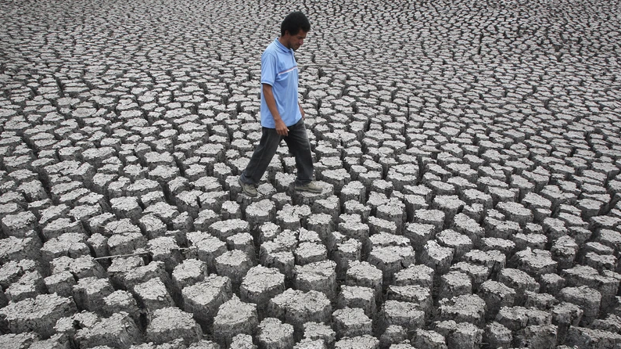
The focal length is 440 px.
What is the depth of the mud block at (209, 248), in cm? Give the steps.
Endpoints: (188, 233), (218, 256)
Physical span ≈ 23.0 cm
Span in the image = √((218 - 188)² + (256 - 233)²) = 38 px
Distance = focal length × physical span / span in the image = 440 × 23.0 / 38 = 266.3 cm
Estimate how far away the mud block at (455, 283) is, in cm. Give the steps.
Endpoints: (439, 286), (472, 286)
Physical span ≈ 18.8 cm
Span in the image = 472 - 439 = 33 px
Distance = focal length × physical span / span in the image = 440 × 18.8 / 33 = 250.7 cm
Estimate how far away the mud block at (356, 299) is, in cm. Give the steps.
Endpoints: (338, 293), (376, 305)
Physical span ≈ 21.1 cm
Span in the image = √((376 - 338)² + (305 - 293)²) = 40 px
Distance = focal length × physical span / span in the image = 440 × 21.1 / 40 = 232.1 cm
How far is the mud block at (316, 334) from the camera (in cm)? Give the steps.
Endpoints: (303, 325), (335, 339)
Physical span ≈ 16.8 cm
Span in the image = √((335 - 303)² + (339 - 325)²) = 35 px
Distance = focal length × physical span / span in the image = 440 × 16.8 / 35 = 211.2 cm
